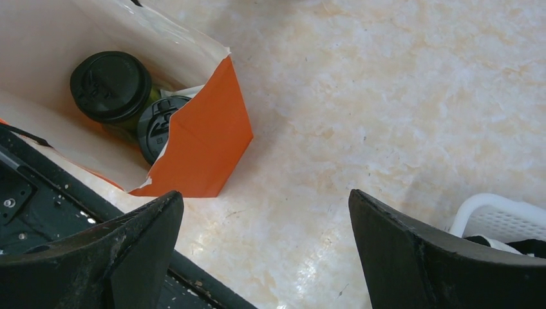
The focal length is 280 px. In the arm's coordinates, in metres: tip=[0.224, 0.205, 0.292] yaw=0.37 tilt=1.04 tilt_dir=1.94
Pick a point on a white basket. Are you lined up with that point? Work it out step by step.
White basket: pixel (507, 220)
Where the gripper would land if lowered straight down: (269, 200)
Offset right in the image ≈ 0.288 m
Offset up in the image ≈ -0.025 m
Image right, in the arm's axes = (cos(yaw), sin(yaw)) = (cos(0.37), sin(0.37)) = (0.932, 0.362)
Image up, in the arm's axes = (-sin(yaw), cos(yaw)) = (-0.362, 0.932)
Move = offset right × image right + offset up × image up = 0.288 × (0.932, 0.362) + (-0.025) × (-0.362, 0.932) = (0.277, 0.081) m
Goal = tip + move = (0.224, 0.205) + (0.277, 0.081) = (0.501, 0.286) m
Distance to move = √(0.277² + 0.081²) = 0.289 m
Lined up (within 0.02 m)? 0.289 ≥ 0.02, so no
